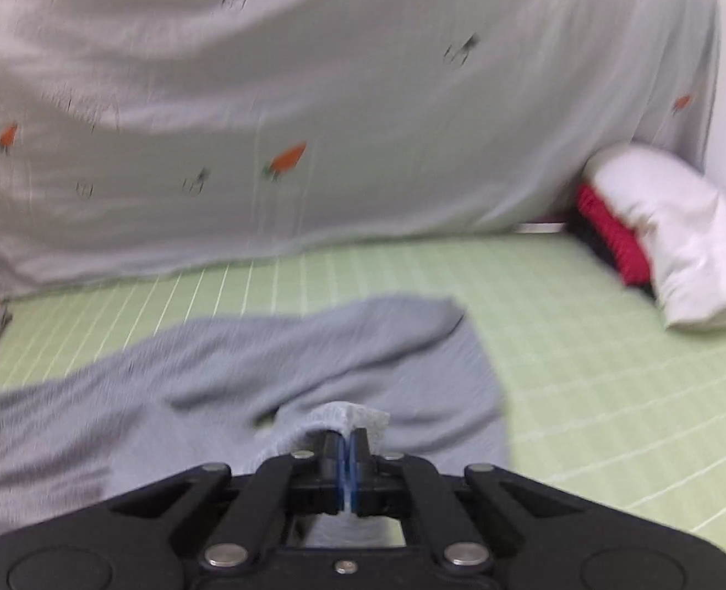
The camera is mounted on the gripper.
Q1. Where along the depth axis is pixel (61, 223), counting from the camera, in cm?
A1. 54.3 centimetres.

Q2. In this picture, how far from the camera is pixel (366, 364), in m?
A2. 0.387 metres.

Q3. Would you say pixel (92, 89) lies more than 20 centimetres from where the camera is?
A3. Yes.

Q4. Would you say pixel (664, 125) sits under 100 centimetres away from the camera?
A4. Yes.

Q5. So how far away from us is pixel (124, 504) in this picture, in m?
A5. 0.061 metres.

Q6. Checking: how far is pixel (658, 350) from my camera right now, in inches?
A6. 15.9 inches.

